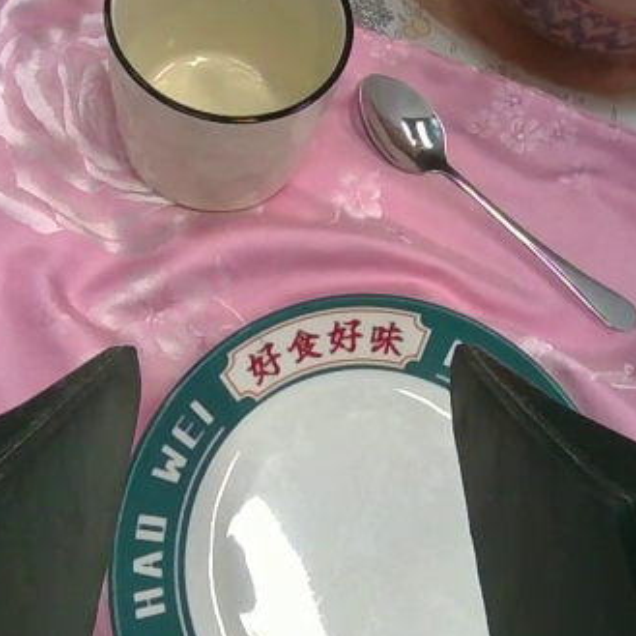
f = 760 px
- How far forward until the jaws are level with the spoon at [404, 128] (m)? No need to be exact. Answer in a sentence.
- Only counting the approach direction, the spoon at [404, 128] is forward of the fingertip plane by 0.19 m.
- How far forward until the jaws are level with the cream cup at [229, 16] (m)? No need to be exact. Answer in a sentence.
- Only counting the approach direction, the cream cup at [229, 16] is forward of the fingertip plane by 0.21 m.
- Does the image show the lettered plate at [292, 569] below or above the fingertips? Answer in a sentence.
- The lettered plate at [292, 569] appears below the fingertips in the image.
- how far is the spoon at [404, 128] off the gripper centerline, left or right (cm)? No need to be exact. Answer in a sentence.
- The horizontal offset in the image from the tool tip to the spoon at [404, 128] is 5 cm right.
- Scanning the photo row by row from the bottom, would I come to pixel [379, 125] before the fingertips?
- No.
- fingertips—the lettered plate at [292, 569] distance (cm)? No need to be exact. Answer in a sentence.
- The lettered plate at [292, 569] lies roughly 16 cm from the fingertips.
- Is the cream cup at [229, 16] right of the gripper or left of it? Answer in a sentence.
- In this image, the cream cup at [229, 16] sits on the gripper's left.
